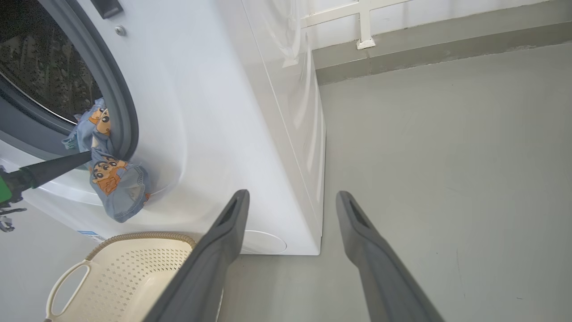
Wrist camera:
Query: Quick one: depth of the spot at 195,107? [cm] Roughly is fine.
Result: 20 cm
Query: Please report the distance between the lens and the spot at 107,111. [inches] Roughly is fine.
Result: 10 in
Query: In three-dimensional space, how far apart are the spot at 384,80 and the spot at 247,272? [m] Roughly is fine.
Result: 0.81 m
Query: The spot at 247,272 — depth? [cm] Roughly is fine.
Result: 45 cm
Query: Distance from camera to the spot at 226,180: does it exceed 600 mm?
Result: No
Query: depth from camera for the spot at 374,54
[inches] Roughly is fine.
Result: 33 in
